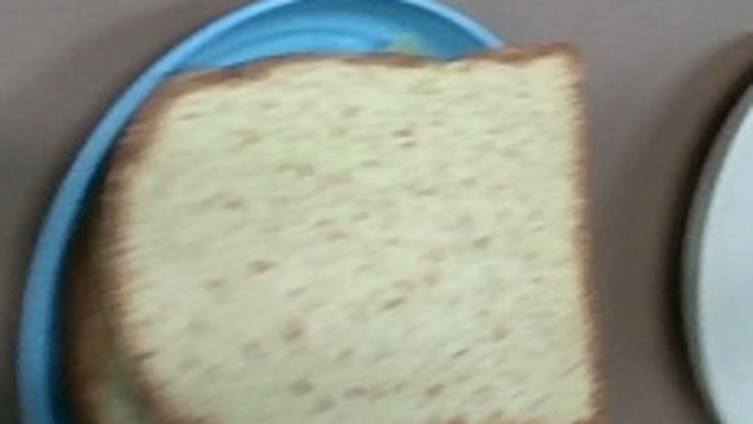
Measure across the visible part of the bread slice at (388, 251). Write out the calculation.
Real size ≈ 14.3 cm
Opposite edges: (102, 270), (587, 239)
Apparent size = √((587 − 102)² + (270 − 239)²) = 486 px
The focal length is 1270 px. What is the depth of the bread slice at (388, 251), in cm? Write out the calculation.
Distance from the camera = focal length × real size ÷ apparent size = 1270 × 14.3 ÷ 486 = 37.4 cm
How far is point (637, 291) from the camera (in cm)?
49.4
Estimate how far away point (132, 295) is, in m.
0.333
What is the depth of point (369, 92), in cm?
36.2
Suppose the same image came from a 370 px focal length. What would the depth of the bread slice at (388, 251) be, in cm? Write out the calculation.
Distance from the camera = focal length × real size ÷ apparent size = 370 × 14.3 ÷ 486 = 10.9 cm
